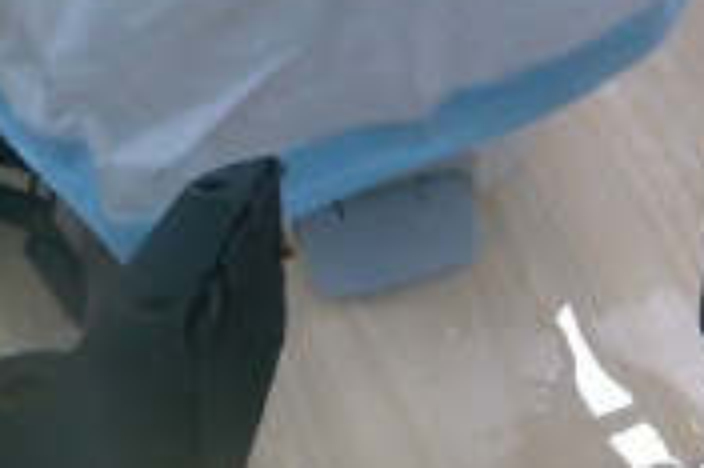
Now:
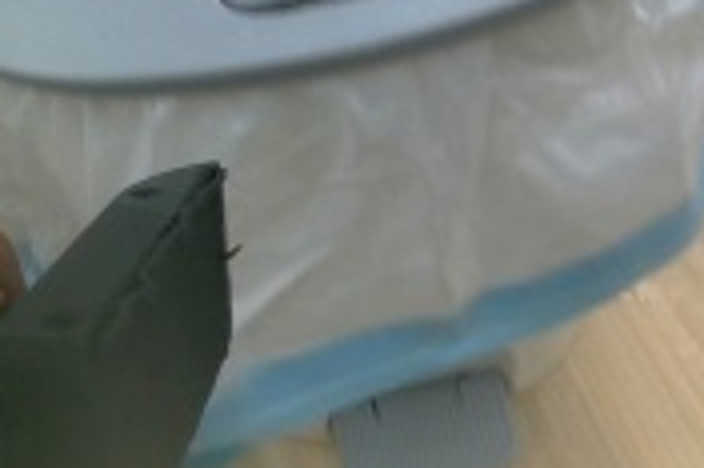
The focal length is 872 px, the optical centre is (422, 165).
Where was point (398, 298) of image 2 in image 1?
[366, 101]
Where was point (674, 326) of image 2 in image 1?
[631, 124]
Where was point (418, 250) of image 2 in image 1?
[386, 52]
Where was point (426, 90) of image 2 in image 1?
out of view
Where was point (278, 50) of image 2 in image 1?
out of view
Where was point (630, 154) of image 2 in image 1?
out of view
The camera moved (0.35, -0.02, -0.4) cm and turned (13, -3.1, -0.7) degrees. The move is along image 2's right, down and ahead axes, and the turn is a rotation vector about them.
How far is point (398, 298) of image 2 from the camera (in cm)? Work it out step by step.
Match in image 1: (366, 101)
Lens distortion: small
With the camera's turn undone = (366, 101) rotated by (-13, 3.1, 0.7) degrees = (413, 300)
Parallax in x = 413 - 398 = 15 px
Pixels from centre = 413 - 422 = -9 px
Depth = (focal length · move right - pixels from centre · move ahead) / parallax = (872 · 0.35 - (-9) · (-0.4)) / 15 = (305.2 - 3.6) / 15 = 301.6 / 15 = 20.1 cm
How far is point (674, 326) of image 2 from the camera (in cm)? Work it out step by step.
Match in image 1: (631, 124)
Lens distortion: small
With the camera's turn undone = (631, 124) rotated by (-13, 3.1, 0.7) degrees = (685, 327)
Parallax in x = 685 - 674 = 11 px
Pixels from centre = 685 - 422 = 263 px
Depth = (focal length · move right - pixels from centre · move ahead) / parallax = (872 · 0.35 - 263 · (-0.4)) / 11 = (305.2 - (-105.2)) / 11 = 410.4 / 11 = 37.3 cm
